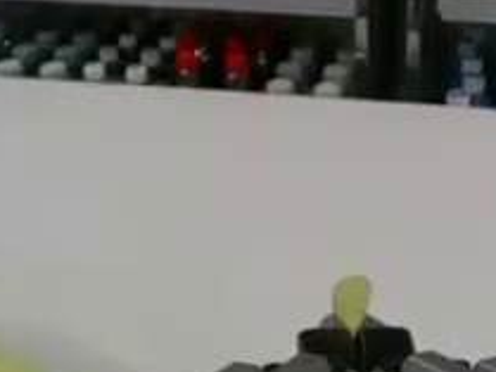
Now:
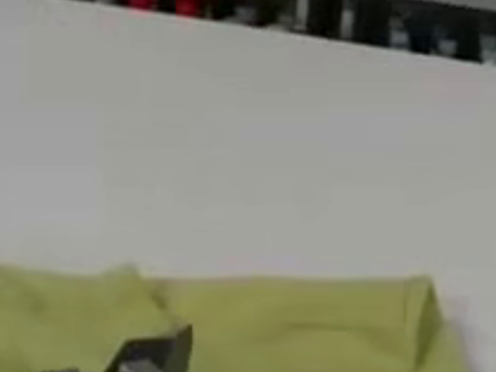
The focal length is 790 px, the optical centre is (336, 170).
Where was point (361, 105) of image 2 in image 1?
[438, 190]
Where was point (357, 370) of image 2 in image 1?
out of view
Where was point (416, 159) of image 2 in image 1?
out of view
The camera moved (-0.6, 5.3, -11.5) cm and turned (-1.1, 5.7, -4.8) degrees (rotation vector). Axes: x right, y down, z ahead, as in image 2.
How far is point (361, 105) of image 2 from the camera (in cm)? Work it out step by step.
In image 1: (438, 190)
Lens distortion: small
With the camera's turn undone = (438, 190) rotated by (1.1, -5.7, 4.8) degrees = (358, 180)
Shift in y = 180 - 105 = 75 px
Pixels from centre = 180 - 170 = 10 px
Depth = (focal length * move down - pixels from centre * move ahead) / shift = (790 * 5.3 - 10 * (-11.5)) / 75 = (4187 - (-115)) / 75 = 4302 / 75 = 57.4 cm
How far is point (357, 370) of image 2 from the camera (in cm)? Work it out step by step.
In image 1: out of view, so can't triangulate
Depth ≈ 34.4 cm
